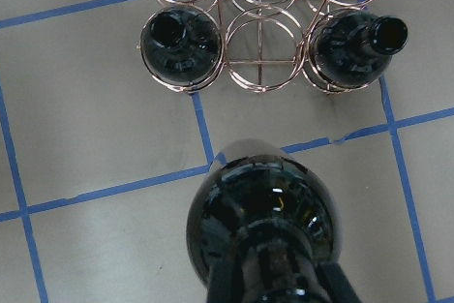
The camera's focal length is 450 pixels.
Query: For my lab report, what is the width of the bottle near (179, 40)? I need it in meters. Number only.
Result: 0.074
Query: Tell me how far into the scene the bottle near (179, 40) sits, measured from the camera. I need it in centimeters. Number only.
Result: 31.9
